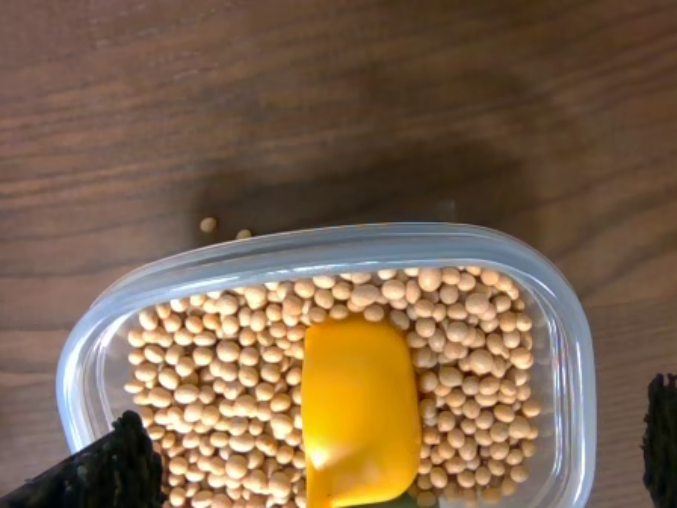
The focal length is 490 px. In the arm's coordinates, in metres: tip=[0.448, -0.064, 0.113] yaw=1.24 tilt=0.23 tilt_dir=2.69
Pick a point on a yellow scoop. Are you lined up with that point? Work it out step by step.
Yellow scoop: at (361, 418)
Where the gripper would land: (377, 337)
Gap right in the image ≈ -0.005 m
Gap up in the image ≈ -0.024 m
Image right, in the arm's axes = (cos(yaw), sin(yaw)) = (cos(1.24), sin(1.24)) = (0.325, 0.946)
Image up, in the arm's axes = (-sin(yaw), cos(yaw)) = (-0.946, 0.325)
Move = gap right * image right + gap up * image up = -0.005 * (0.325, 0.946) + (-0.024) * (-0.946, 0.325) = (0.021, -0.013) m
Goal = tip + move = (0.448, -0.064) + (0.021, -0.013) = (0.469, -0.077) m
Length of the move = sqrt(0.021^2 + (-0.013)^2) = 0.025 m
Lined up (within 0.02 m)? 0.025 >= 0.02, so no
